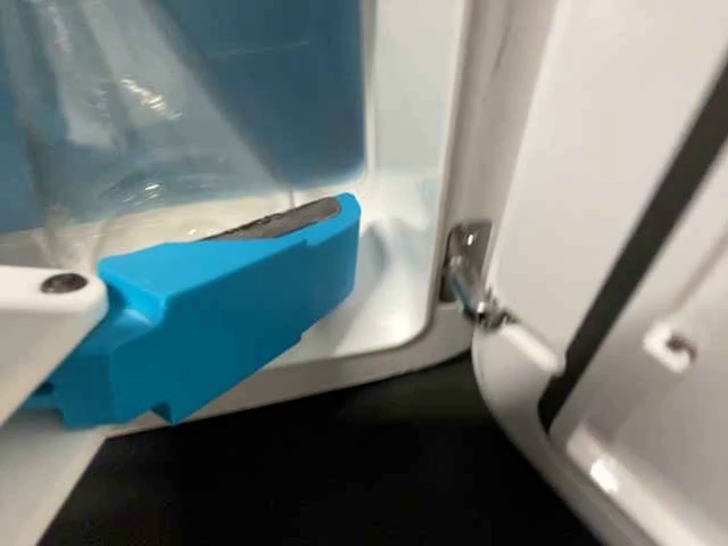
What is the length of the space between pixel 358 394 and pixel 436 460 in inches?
1.15

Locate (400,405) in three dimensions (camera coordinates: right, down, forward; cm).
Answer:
(1.1, 4.0, 14.7)

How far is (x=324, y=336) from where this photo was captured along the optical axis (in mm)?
140

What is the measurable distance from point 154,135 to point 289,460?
12.0 cm

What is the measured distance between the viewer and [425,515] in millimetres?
127

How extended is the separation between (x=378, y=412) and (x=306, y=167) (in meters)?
0.089

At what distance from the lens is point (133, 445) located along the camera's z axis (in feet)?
0.468

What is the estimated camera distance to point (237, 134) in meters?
0.178

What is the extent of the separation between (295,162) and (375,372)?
0.266ft

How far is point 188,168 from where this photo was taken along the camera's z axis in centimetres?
17.7

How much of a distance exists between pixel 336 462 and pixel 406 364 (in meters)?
0.034

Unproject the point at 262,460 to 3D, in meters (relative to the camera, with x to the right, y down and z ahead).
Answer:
(-0.028, 0.052, 0.138)

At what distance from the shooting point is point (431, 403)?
0.147m

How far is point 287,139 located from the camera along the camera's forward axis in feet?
0.579

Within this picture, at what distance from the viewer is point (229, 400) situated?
14.4 cm

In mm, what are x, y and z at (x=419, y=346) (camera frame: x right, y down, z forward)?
(16, 21, 142)

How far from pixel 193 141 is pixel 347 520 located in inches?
5.25

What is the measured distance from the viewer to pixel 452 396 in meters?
0.148
